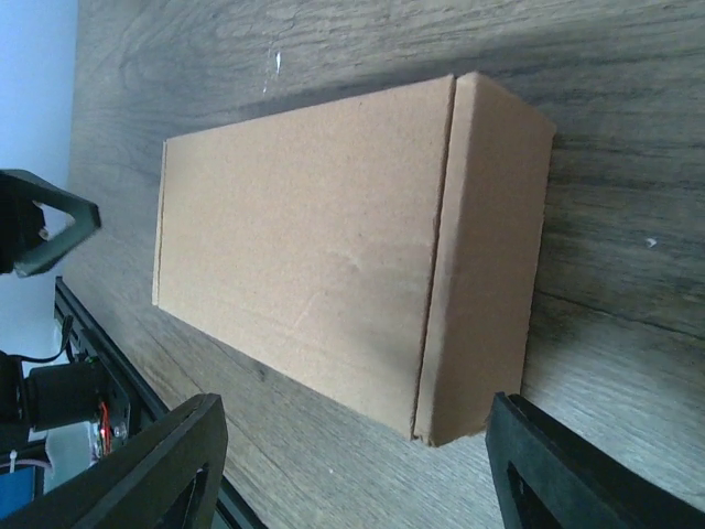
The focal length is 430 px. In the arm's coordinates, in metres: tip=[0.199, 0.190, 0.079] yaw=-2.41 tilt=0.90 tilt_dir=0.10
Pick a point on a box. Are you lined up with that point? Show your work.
Box: at (310, 244)
Going straight down, the gripper lands at: (407, 404)
Error right in the image: about -0.038 m
Error up in the image: about 0.043 m
Image right, in the arm's axes = (cos(yaw), sin(yaw)) = (cos(-2.41), sin(-2.41)) = (-0.744, -0.668)
Image up, in the arm's axes = (-sin(yaw), cos(yaw)) = (0.668, -0.744)
Move = error right * image right + error up * image up = -0.038 * (-0.744, -0.668) + 0.043 * (0.668, -0.744) = (0.057, -0.007) m
Target = tip + move = (0.199, 0.190) + (0.057, -0.007) = (0.256, 0.183) m
Distance to move = sqrt(0.057^2 + (-0.007)^2) = 0.057 m
Lined up (within 0.02 m)? 0.057 >= 0.02, so no
